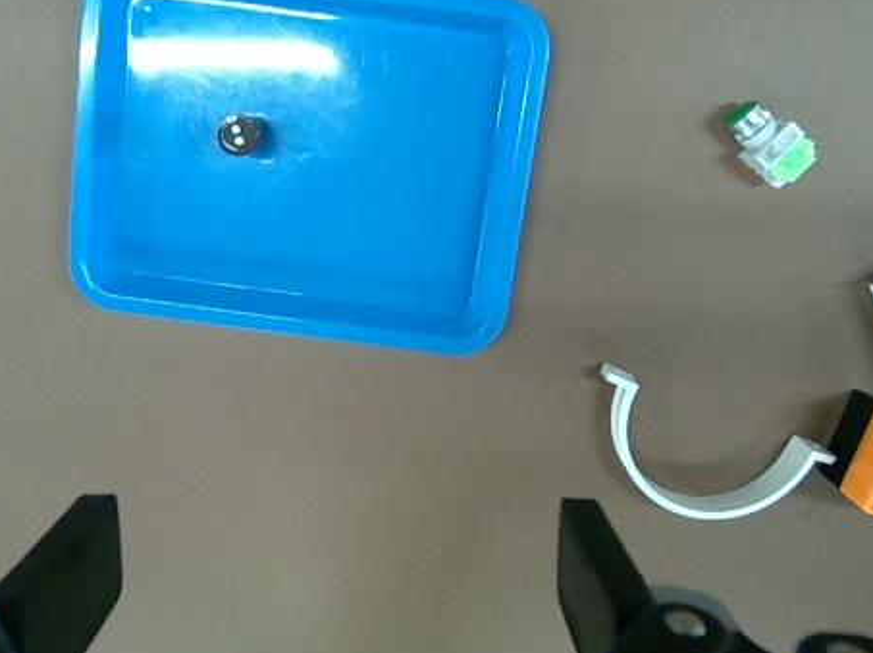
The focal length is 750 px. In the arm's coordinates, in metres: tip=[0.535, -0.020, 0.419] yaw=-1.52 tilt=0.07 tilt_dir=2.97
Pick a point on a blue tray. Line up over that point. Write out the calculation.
Blue tray: pixel (369, 226)
Going straight down, the gripper lands at: (380, 256)
Error right in the picture: about -0.008 m
Error up in the picture: about 0.023 m
Picture right, in the arm's axes = (cos(yaw), sin(yaw)) = (cos(-1.52), sin(-1.52)) = (0.051, -0.999)
Picture up, in the arm's axes = (-sin(yaw), cos(yaw)) = (0.999, 0.051)
Move = error right * picture right + error up * picture up = -0.008 * (0.051, -0.999) + 0.023 * (0.999, 0.051) = (0.023, 0.009) m
Target = tip + move = (0.535, -0.020) + (0.023, 0.009) = (0.558, -0.011) m
Length of the move = sqrt(0.023^2 + 0.009^2) = 0.025 m
Lined up to begin with (within 0.02 m)? 0.025 >= 0.02, so no
